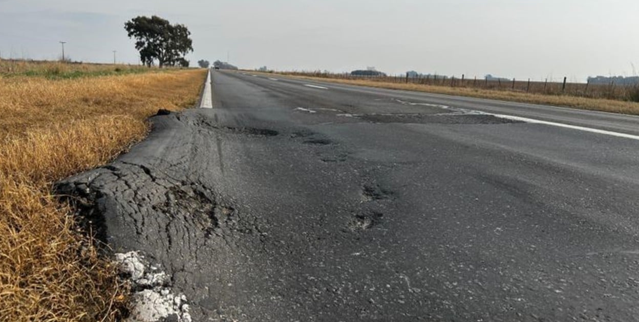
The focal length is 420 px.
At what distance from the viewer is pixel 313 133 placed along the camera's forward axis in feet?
20.0

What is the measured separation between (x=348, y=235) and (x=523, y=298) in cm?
104

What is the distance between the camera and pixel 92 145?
3.92m

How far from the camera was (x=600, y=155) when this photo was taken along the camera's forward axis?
15.9 ft

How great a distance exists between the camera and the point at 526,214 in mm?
2950

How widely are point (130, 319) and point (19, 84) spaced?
10600 mm

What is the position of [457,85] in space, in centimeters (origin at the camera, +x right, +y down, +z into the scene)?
(1196, -657, 3659)

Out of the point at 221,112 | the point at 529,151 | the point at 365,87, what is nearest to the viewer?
the point at 529,151

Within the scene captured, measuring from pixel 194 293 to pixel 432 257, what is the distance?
50.1 inches

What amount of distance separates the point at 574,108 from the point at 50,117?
13.4 metres

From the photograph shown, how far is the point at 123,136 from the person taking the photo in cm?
463

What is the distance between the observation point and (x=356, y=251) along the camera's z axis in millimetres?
2421

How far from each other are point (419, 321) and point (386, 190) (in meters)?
1.73

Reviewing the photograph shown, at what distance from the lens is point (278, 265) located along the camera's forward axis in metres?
2.26

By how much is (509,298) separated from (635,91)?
20859 millimetres

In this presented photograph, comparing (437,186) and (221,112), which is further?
(221,112)

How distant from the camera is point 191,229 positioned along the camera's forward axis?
2.55m

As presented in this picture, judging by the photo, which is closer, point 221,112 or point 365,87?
point 221,112

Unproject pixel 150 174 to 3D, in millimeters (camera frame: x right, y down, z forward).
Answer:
(-1265, 100, 3159)

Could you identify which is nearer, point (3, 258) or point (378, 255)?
point (3, 258)

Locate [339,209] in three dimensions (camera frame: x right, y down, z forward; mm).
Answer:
(143, 353, 3061)

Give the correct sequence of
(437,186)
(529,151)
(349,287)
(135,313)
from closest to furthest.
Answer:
1. (135,313)
2. (349,287)
3. (437,186)
4. (529,151)

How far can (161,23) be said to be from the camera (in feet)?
247
